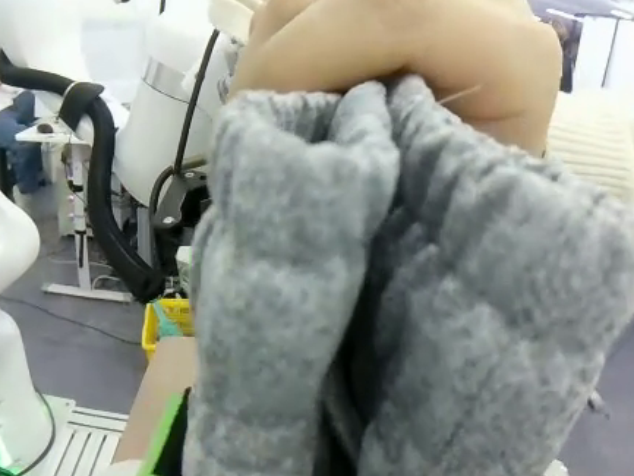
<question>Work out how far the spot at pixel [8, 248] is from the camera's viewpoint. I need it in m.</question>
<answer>0.667 m</answer>
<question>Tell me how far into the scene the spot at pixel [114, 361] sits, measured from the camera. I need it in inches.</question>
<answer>83.1 in</answer>
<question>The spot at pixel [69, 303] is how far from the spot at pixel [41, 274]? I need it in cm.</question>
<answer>35.4 cm</answer>
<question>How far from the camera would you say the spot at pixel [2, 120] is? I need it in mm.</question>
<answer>2428 mm</answer>
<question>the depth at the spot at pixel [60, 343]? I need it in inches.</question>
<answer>84.6 in</answer>
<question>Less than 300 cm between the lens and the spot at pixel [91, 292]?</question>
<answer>yes</answer>
